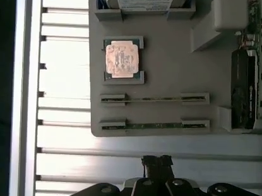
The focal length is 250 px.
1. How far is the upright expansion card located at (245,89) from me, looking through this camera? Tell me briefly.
279 mm or so.
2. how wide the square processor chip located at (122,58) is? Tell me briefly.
Somewhere near 43 mm.
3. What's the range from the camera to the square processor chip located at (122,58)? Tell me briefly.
Around 330 mm.
